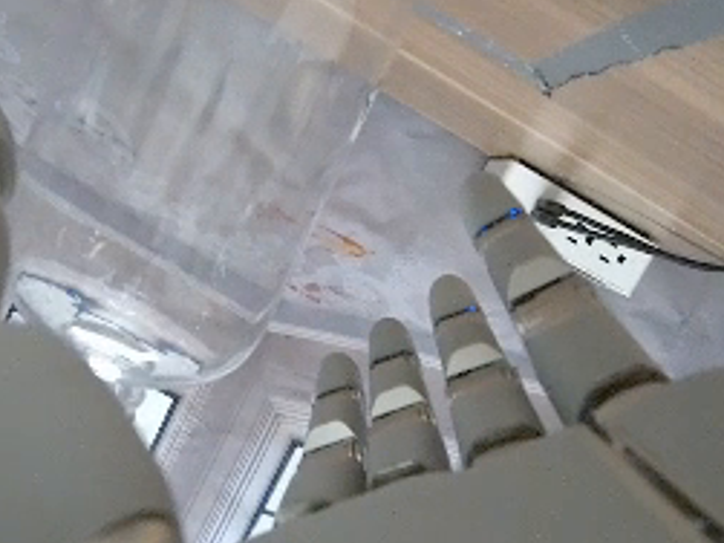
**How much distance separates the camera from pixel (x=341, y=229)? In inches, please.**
23.4 in.

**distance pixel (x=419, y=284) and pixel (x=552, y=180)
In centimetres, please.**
14.3 cm.

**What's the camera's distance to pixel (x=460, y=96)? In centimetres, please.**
44.2 cm.

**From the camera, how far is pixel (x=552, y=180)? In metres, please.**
0.539 m.

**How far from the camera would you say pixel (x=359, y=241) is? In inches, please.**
23.5 in.

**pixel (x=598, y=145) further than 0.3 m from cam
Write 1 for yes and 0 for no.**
1

